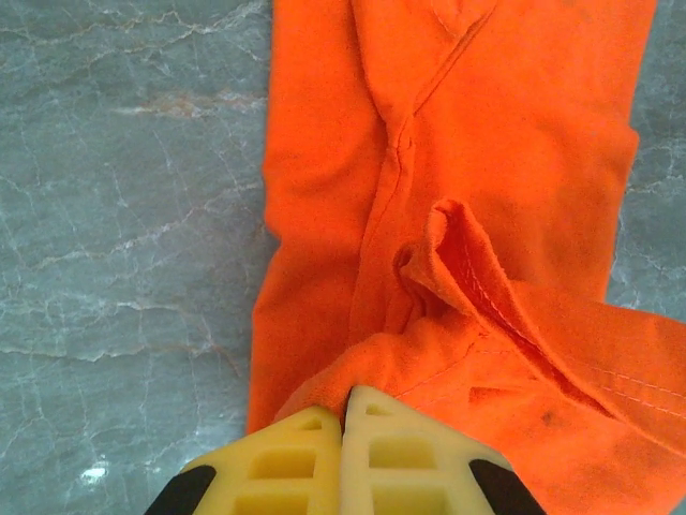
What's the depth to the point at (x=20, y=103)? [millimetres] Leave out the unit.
161
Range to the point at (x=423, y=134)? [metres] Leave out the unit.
0.180
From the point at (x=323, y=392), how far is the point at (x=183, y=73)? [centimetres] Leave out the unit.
14.4
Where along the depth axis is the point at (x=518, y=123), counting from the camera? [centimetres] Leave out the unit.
18.4
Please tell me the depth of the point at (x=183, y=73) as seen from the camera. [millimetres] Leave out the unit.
172
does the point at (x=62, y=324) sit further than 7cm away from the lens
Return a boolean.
True
